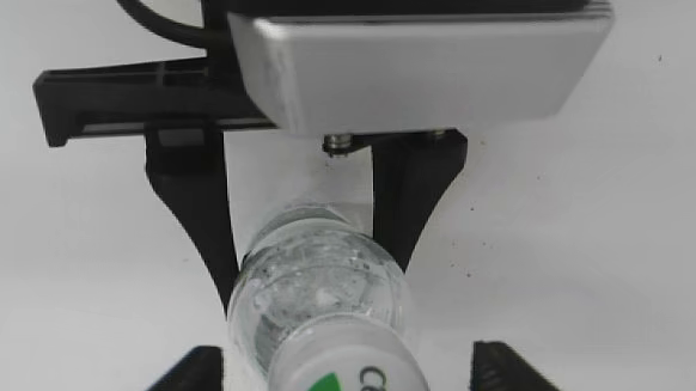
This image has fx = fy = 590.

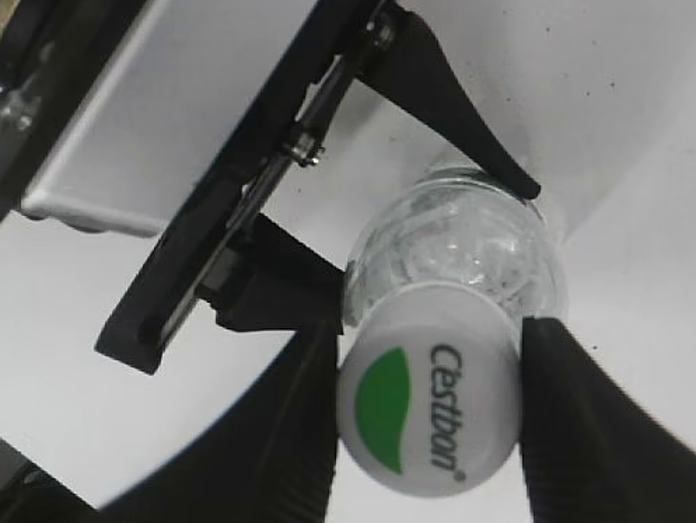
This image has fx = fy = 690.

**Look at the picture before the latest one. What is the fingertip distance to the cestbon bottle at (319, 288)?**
approx 4 centimeters

